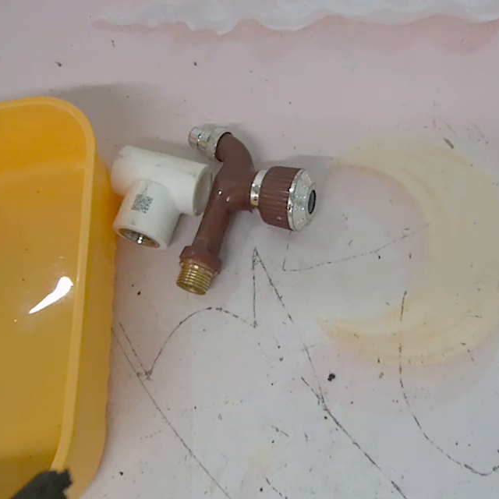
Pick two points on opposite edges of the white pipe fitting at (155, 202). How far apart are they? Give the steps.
Physical size: about 5.7 cm
Endpoints: (146, 245), (166, 154)
Size in pixels = sqrt((166 - 146)^2 + (245 - 154)^2) = 93 px
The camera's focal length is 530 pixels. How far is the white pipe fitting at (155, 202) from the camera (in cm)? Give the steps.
Distance = focal length * physical size / size in pixels = 530 * 5.7 / 93 = 32.5 cm
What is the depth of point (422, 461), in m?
0.291
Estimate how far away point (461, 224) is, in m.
0.348
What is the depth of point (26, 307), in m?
0.351
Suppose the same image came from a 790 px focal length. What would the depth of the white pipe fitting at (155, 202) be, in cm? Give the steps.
Distance = focal length * physical size / size in pixels = 790 * 5.7 / 93 = 48.4 cm
